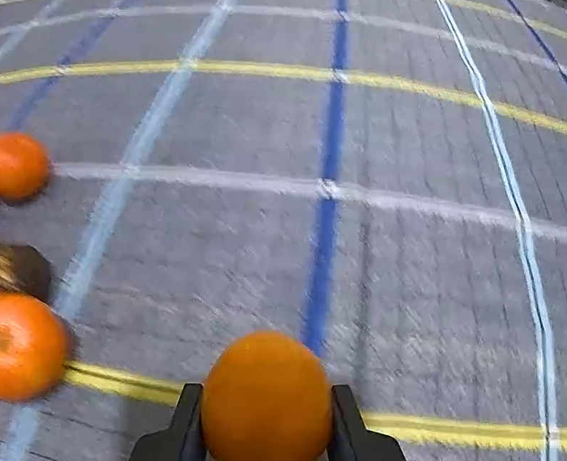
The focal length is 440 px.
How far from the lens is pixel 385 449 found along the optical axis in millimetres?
84

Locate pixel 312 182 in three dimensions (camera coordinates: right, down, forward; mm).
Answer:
(14, -24, 217)

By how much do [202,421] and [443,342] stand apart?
0.107m

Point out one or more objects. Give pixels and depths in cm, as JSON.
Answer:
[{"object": "orange", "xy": [265, 406], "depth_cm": 9.4}, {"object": "plaid cloth", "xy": [412, 243], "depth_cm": 19.5}]

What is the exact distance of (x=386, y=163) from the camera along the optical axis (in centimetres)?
22.9

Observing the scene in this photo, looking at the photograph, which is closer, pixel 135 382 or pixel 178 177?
pixel 135 382

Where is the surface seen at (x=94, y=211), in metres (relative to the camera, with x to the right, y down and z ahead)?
(-0.093, -0.011, 0.204)

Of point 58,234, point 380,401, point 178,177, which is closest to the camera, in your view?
point 380,401

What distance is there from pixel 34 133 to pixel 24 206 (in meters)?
0.067

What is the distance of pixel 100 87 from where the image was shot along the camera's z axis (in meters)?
0.275

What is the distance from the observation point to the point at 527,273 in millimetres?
187

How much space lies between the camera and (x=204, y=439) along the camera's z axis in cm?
9.9

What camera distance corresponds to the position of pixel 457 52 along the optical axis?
0.322 meters

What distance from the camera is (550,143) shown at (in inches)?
10.02

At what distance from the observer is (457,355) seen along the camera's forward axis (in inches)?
6.33

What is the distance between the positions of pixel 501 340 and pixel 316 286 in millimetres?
82

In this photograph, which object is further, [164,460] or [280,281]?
[280,281]
